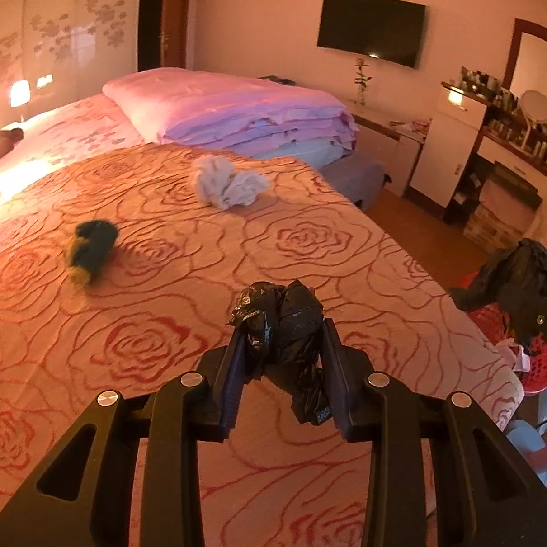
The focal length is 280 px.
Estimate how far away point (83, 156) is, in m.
0.69
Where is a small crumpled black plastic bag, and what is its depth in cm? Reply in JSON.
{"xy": [283, 321], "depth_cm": 10.7}
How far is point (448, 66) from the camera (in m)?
1.26
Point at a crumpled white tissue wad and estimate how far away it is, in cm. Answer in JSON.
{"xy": [228, 183], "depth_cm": 27.5}
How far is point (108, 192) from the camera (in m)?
0.29
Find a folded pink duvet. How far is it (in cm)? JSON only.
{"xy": [233, 109], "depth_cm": 73.6}
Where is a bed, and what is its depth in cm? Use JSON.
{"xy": [147, 344], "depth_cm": 16.9}
